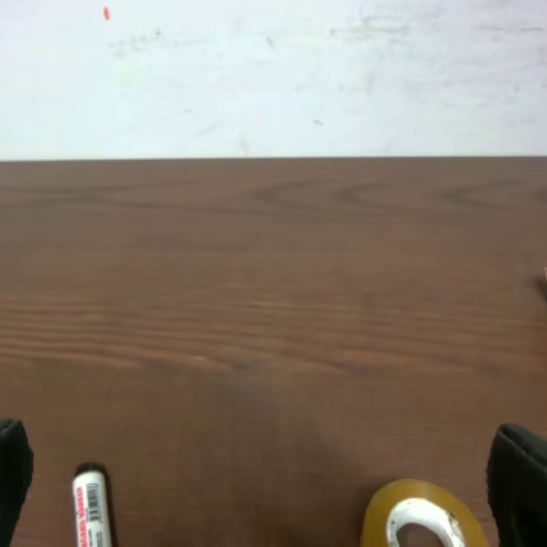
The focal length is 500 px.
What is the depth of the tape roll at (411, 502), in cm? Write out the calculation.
True size: about 4.7 cm
Edges: (366, 512), (471, 512)
Size in the image = 471 - 366 = 105 px
Depth = focal length * true size / size in the image = 500 * 4.7 / 105 = 22.4 cm
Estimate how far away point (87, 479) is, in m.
0.25
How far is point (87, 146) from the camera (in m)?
0.61
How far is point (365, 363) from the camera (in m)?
0.33
